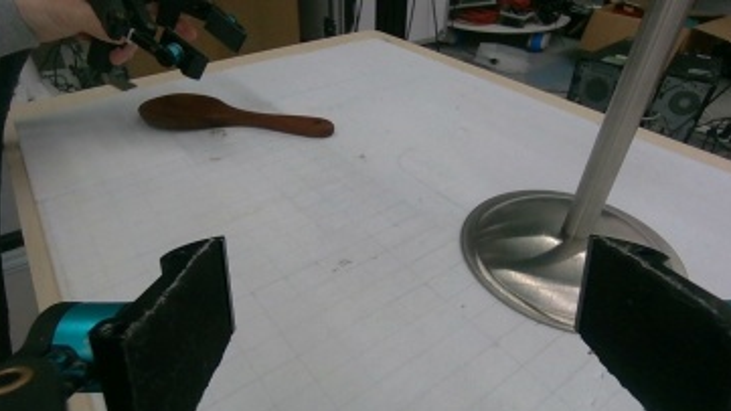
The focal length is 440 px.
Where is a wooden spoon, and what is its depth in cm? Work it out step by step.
Location: (183, 110)
Edge pixels: (140, 109), (326, 119)
Apparent size = √((326 - 140)² + (119 - 109)²) = 186 px
Real size ≈ 20.5 cm
Distance = focal length · real size / apparent size = 440 · 20.5 / 186 = 48.5 cm
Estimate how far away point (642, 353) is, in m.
0.078
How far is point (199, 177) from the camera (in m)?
0.385
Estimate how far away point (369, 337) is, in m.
0.251
